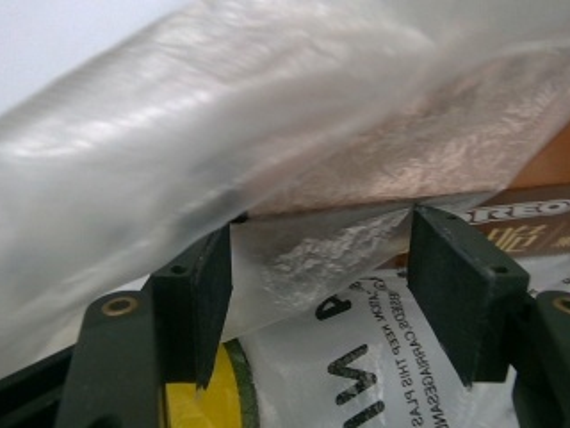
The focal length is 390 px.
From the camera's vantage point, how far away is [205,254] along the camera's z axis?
0.289 ft

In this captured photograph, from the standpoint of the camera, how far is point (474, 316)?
0.256 ft

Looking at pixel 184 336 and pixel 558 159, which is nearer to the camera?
pixel 184 336

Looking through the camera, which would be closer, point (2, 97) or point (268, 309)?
point (268, 309)

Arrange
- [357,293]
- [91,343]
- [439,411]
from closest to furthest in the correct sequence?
[91,343] → [439,411] → [357,293]

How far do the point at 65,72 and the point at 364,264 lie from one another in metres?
0.22

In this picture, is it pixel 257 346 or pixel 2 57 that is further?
pixel 2 57

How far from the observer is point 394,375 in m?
0.12

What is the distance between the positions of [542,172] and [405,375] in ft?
0.27

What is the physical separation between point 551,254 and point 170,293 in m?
0.13

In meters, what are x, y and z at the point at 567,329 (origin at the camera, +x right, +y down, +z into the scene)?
(0.047, 0.019, 0.064)

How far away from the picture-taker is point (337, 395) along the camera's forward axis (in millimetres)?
124

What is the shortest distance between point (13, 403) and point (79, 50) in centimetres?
24.4

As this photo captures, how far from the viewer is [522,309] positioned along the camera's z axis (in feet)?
0.24

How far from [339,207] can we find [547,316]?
65 mm

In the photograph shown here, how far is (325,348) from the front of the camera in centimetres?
13.3

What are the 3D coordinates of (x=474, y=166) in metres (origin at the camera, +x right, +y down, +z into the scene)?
(0.058, -0.014, 0.118)

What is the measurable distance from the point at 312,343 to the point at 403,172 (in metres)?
0.07

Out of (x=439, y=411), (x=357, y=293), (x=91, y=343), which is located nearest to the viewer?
(x=91, y=343)

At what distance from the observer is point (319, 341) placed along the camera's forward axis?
13.4 cm

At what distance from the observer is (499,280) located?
0.07 metres

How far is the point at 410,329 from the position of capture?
11.7 centimetres

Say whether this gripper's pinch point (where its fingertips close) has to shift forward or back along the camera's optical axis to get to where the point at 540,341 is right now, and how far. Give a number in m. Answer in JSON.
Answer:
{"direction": "back", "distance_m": 0.048}

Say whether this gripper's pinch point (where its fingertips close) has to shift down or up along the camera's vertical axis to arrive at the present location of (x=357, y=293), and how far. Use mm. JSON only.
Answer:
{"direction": "down", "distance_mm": 21}

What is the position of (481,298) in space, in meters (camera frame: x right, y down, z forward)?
(0.038, 0.017, 0.076)

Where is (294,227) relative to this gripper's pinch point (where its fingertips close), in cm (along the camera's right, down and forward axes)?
(-0.6, -0.3, 1.1)

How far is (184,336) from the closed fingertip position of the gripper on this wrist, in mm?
49
